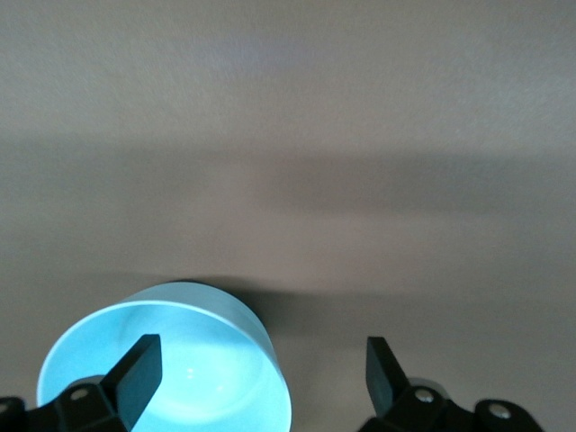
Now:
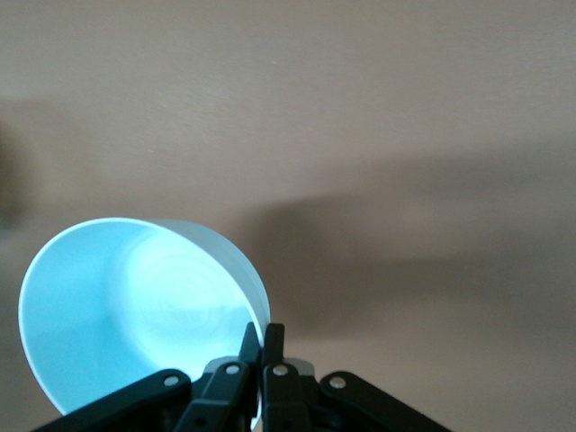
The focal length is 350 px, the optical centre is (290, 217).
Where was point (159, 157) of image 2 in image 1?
out of view
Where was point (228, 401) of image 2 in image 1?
on the gripper
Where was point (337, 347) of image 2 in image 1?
out of view
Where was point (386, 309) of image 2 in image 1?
out of view
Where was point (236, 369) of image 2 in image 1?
on the gripper
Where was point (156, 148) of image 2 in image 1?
out of view
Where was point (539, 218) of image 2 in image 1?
[6, 296]
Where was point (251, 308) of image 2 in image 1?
moved
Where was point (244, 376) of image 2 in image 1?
on the gripper
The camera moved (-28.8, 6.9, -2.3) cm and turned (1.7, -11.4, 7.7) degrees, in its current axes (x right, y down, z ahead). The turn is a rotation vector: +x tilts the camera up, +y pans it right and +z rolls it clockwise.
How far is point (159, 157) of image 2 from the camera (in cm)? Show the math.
Same point in image 1: out of view, so can't triangulate
Depth by eye ≈ 28.3 cm
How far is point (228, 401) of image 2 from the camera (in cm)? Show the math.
Same point in image 1: it moves with the camera, so can't triangulate
Depth by eye ≈ 9.6 cm
